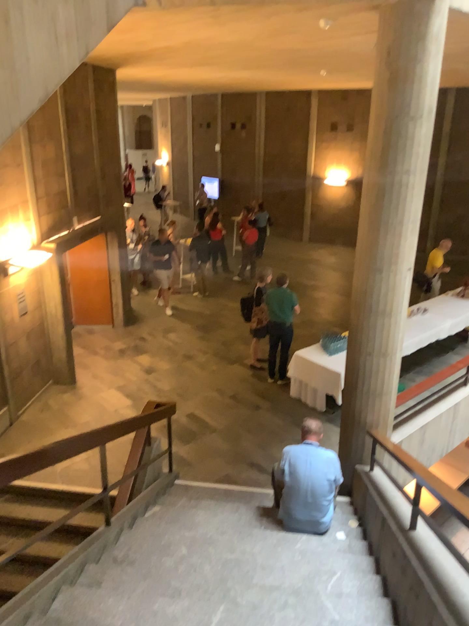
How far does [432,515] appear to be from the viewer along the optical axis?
2566mm

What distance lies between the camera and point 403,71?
166 inches

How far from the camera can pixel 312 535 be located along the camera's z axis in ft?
14.4

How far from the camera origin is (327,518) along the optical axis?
14.6 feet

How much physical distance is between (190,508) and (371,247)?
2.92 m

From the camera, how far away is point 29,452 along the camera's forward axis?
289 centimetres

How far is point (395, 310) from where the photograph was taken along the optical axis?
15.8ft

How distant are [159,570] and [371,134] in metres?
3.75

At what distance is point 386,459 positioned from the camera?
3.94m

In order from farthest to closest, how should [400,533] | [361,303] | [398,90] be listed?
[361,303]
[398,90]
[400,533]

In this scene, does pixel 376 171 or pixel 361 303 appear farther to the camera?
pixel 361 303

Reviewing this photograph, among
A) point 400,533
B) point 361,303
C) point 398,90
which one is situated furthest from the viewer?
point 361,303

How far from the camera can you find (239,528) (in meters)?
4.50

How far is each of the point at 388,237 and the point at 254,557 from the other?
286cm

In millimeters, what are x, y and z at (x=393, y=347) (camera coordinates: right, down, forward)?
(1508, 388, 4895)

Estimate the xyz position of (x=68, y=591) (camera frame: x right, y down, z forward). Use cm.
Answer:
(-98, 170, 309)

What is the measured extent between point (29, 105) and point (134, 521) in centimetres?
334

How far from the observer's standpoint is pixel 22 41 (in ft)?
9.16

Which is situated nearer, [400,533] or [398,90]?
[400,533]

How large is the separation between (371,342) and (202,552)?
2.41 metres

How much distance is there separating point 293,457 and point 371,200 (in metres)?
2.33

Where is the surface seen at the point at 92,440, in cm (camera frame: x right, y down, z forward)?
(-90, 86, 333)
